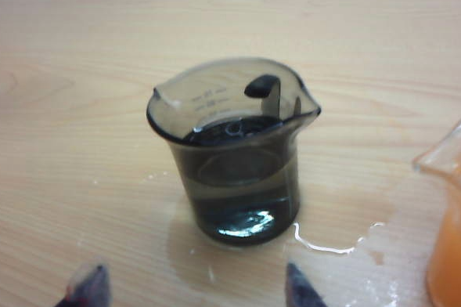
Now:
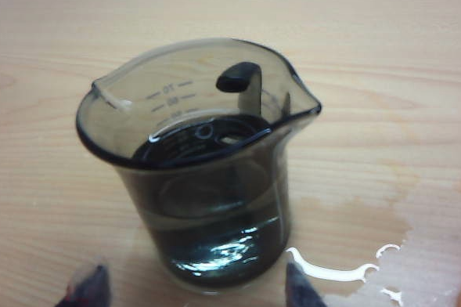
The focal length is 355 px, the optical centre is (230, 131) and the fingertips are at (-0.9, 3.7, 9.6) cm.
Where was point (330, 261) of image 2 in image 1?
[327, 232]
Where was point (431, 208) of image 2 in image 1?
[415, 196]
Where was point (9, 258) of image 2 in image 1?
[79, 221]
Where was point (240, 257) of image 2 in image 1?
[257, 224]
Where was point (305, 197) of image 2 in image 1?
[312, 184]
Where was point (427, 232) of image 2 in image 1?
[409, 213]
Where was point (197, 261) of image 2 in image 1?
[224, 224]
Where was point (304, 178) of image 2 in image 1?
[313, 169]
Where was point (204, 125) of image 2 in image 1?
[233, 123]
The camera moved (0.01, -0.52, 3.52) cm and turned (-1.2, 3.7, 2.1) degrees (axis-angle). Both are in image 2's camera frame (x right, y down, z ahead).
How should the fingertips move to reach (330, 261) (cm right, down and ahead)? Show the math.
Match in image 1: (327, 232)
Lens distortion: small
Without the rotation = (327, 232) rotated by (1.2, -3.7, -2.1) degrees = (306, 219)
Shift in y = 219 − 261 = -42 px
Pixels from centre = 219 − 131 = 88 px
Depth = (focal length × move down − pixels from centre × move ahead) ÷ shift = (355 × (-0.52) − 88 × 3.52) ÷ (-42) = (-184.6 − 309.76) ÷ (-42) = -494.36 ÷ (-42) = 11.8 cm
Right of the camera = (x − centre x) × depth ÷ focal length = (330 − 230) × 11.8 ÷ 355 = 3.3 cm
Down from the camera = (y − centre y) × depth ÷ focal length = (261 − 131) × 11.8 ÷ 355 = 4.3 cm
Offset = (right, down, depth) − fingertips = (3.3, 4.3, 11.8) − (-0.9, 3.7, 9.6) = (4.2, 0.6, 2.2) cm
Between the fingers? no
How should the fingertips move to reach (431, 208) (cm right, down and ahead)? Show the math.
Match in image 1: (415, 196)
Lens distortion: small
Without the rotation = (415, 196) rotated by (1.2, -3.7, -2.1) degrees = (388, 180)
Shift in x = 388 − 431 = -43 px
Pixels from centre = 388 − 230 = 158 px
Depth = (focal length × move right − pixels from centre × move ahead) ÷ shift = (355 × 0.01 − 158 × 3.52) ÷ (-43) = (3.55 − 556.16) ÷ (-43) = -552.61 ÷ (-43) = 12.9 cm
Right of the camera = (x − centre x) × depth ÷ focal length = (431 − 230) × 12.9 ÷ 355 = 7.3 cm
Down from the camera = (y − centre y) × depth ÷ focal length = (208 − 131) × 12.9 ÷ 355 = 2.8 cm
Offset = (right, down, depth) − fingertips = (7.3, 2.8, 12.9) − (-0.9, 3.7, 9.6) = (8.2, -0.9, 3.3) cm
Between the fingers? no
